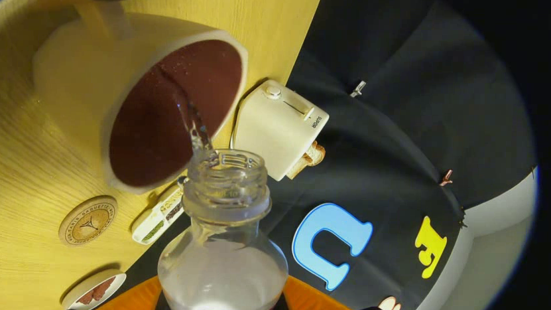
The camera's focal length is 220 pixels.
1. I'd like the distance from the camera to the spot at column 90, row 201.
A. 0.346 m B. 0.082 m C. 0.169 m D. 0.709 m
C
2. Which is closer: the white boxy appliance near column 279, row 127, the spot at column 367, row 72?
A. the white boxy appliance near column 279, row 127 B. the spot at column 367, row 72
A
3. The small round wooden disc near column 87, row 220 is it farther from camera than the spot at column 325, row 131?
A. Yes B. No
B
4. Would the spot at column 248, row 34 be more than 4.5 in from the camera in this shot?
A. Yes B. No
A
